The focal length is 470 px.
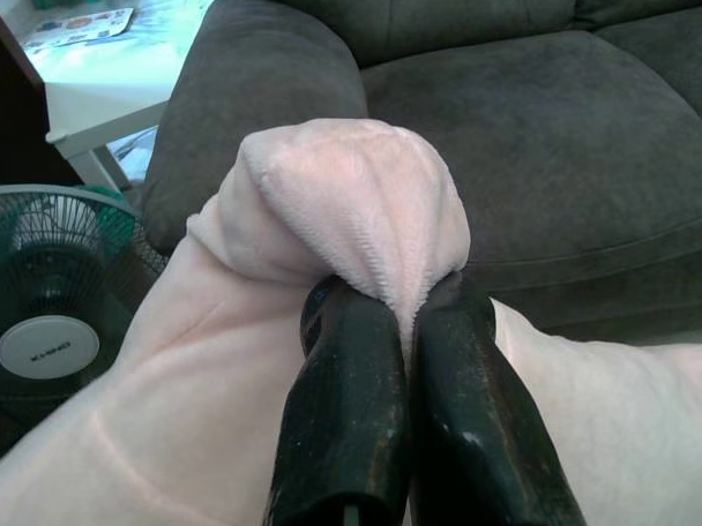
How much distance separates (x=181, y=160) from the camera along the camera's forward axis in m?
0.489

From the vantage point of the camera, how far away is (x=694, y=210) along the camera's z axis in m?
0.582

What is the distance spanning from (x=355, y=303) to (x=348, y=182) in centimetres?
2.5

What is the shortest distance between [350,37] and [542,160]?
1.498ft

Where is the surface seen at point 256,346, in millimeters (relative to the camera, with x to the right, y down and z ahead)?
(-25, 22, 125)

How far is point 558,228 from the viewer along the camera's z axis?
57.6 cm

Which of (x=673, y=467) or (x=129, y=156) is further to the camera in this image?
(x=129, y=156)

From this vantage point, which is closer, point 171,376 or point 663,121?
point 171,376

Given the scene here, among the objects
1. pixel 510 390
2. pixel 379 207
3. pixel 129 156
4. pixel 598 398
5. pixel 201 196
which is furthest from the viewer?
pixel 129 156

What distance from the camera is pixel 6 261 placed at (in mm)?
581

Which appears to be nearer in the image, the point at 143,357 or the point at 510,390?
the point at 510,390

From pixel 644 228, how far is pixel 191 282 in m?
0.614

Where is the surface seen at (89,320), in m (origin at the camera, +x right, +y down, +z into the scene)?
(-0.316, 0.069, 0.566)

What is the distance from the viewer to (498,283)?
0.593m

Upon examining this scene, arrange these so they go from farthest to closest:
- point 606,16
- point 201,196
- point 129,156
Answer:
point 129,156
point 606,16
point 201,196

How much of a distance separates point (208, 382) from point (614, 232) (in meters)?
0.591

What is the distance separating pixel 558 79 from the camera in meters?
0.730

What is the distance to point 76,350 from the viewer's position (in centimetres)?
56.2

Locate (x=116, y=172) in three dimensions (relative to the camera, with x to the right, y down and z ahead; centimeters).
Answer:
(-67.9, -26.3, 135.2)

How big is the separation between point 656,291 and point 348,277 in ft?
2.336

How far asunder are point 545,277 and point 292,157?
571 mm

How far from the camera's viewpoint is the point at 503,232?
57.6 cm

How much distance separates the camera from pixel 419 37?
2.843 feet
